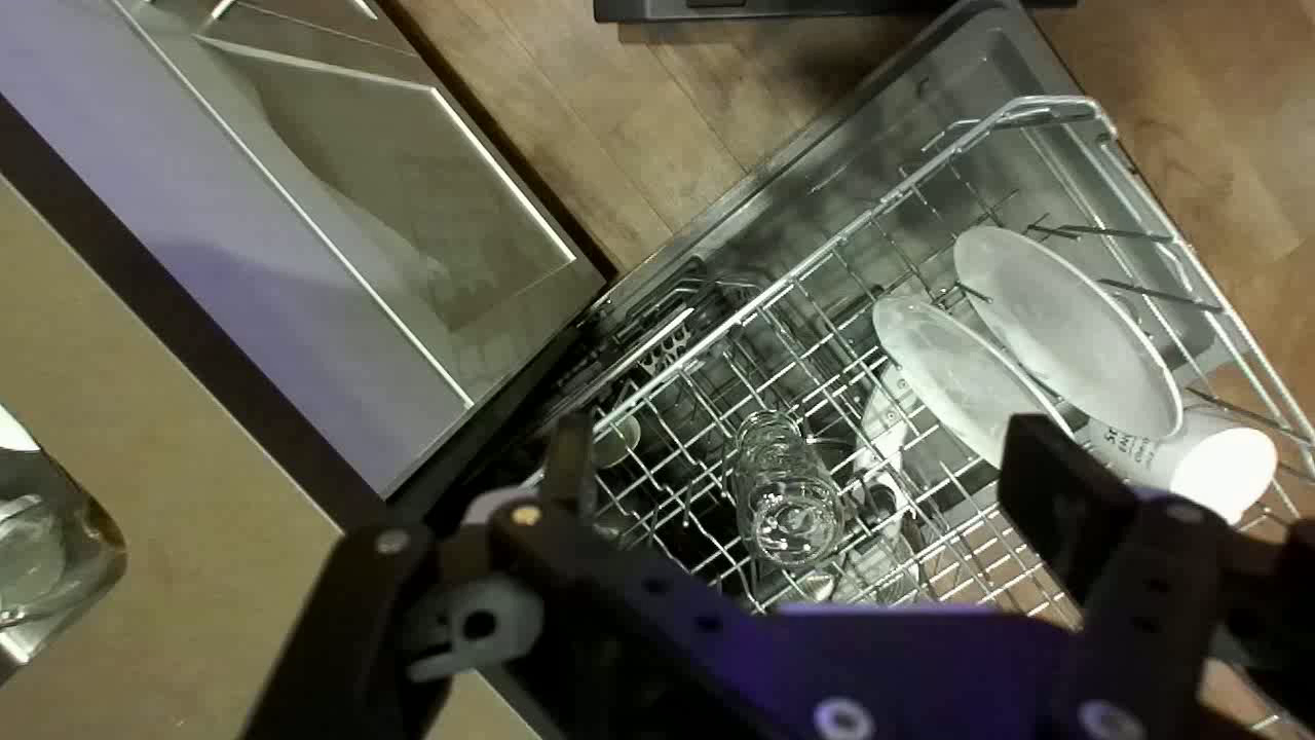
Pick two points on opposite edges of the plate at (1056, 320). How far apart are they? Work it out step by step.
Actual size ≈ 19.2 cm
Edges: (962, 233), (1174, 431)
Apparent size = √((1174 - 962)² + (431 - 233)²) = 290 px
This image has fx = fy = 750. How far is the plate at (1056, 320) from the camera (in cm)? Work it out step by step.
Distance from the camera = focal length · actual size / apparent size = 750 · 19.2 / 290 = 49.7 cm
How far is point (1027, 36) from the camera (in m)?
0.562
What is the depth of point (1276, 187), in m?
1.137
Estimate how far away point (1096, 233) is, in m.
0.558
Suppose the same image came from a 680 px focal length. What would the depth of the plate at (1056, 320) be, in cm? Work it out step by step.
Distance from the camera = focal length · actual size / apparent size = 680 · 19.2 / 290 = 45.0 cm
